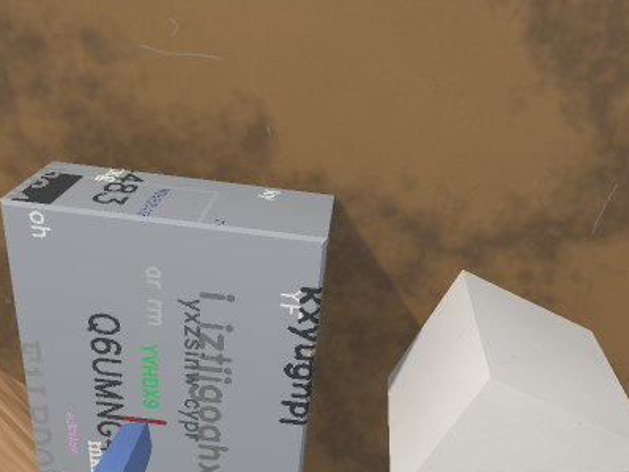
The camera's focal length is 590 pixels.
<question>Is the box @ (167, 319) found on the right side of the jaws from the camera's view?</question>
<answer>no</answer>
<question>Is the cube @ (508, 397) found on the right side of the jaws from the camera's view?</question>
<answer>yes</answer>
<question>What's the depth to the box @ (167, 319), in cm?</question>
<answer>around 12.8 centimetres</answer>
